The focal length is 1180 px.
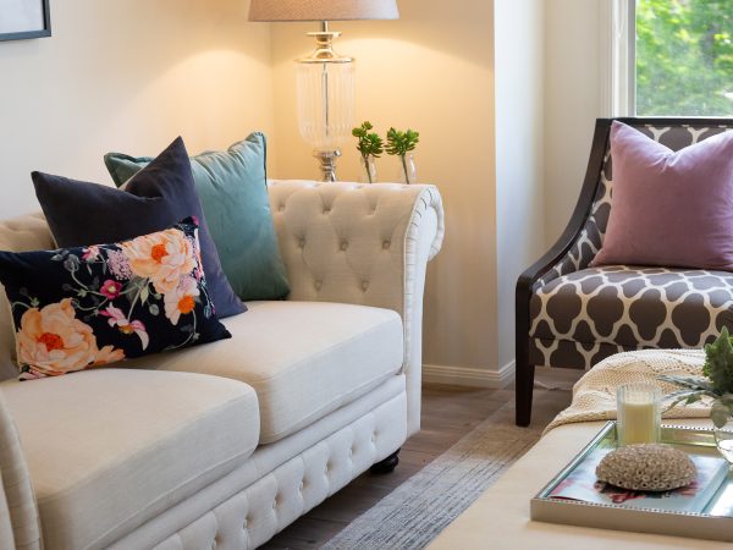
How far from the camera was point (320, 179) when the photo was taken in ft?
14.8

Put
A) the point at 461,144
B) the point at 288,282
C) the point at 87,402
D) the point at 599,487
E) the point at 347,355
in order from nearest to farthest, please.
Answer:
1. the point at 599,487
2. the point at 87,402
3. the point at 347,355
4. the point at 288,282
5. the point at 461,144

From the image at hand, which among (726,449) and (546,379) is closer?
(726,449)

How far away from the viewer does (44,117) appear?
336 cm

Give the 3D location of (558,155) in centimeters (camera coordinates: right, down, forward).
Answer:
(75, -46, 457)

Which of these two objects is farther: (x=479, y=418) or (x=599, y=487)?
(x=479, y=418)

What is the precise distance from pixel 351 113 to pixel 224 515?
6.26 feet

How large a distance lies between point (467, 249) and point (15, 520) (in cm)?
251

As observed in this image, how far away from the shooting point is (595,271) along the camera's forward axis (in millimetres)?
3764

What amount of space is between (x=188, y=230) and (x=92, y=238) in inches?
9.2

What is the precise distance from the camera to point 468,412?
3938 millimetres

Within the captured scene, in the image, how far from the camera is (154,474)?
224 centimetres

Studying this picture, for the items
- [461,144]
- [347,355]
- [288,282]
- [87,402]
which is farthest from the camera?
[461,144]

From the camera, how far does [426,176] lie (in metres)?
4.27

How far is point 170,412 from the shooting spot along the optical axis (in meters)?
2.36

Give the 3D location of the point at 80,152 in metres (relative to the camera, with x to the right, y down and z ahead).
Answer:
(-0.85, -0.36, 3.50)

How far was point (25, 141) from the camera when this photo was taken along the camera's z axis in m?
3.29

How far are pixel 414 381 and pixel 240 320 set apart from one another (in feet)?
2.02

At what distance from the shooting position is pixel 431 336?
4324 mm

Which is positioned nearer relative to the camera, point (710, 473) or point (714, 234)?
point (710, 473)

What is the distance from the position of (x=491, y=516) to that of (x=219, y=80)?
8.43ft

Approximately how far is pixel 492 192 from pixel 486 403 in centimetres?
74

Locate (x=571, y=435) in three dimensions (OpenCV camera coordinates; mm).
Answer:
(398, 312, 2289)
